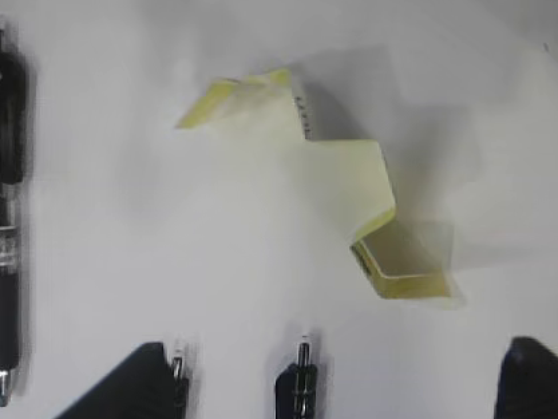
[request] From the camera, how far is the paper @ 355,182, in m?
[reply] 0.24
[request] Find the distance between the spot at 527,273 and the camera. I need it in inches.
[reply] 9
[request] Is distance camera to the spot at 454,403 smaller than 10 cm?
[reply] no
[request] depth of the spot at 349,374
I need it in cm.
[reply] 25
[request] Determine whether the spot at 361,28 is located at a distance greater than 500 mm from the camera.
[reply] no
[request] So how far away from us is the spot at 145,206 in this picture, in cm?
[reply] 26
